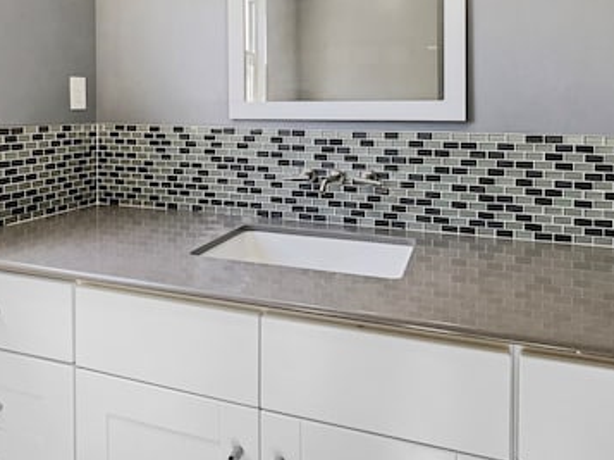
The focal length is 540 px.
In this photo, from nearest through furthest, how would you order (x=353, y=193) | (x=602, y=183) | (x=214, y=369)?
(x=214, y=369), (x=602, y=183), (x=353, y=193)

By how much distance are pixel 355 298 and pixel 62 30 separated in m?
1.43

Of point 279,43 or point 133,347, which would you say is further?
point 279,43

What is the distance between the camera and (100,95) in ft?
6.45

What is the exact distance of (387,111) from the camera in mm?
1556

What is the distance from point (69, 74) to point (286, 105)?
79 centimetres

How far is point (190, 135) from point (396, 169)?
725 millimetres

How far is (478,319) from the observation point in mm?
941

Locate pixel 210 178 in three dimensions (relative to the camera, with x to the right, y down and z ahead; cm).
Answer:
(-33, -18, 184)

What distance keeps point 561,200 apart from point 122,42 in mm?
1540

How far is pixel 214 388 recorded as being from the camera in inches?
44.2

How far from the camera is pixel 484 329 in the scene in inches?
35.6

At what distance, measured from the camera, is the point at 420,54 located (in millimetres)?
1505

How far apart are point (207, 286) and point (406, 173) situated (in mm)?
737

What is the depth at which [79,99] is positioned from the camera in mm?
1890

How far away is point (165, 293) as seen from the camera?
44.8 inches

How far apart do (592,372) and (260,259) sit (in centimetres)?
102

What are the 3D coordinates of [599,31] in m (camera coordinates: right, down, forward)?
(0.76, -0.51, 1.36)

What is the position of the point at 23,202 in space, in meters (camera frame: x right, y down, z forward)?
(-0.90, -0.09, 1.72)

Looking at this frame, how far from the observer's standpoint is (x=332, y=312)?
0.99m

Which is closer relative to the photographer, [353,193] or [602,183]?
[602,183]

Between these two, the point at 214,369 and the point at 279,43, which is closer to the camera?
the point at 214,369

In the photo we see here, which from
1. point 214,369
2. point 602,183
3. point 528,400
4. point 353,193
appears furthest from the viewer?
point 353,193
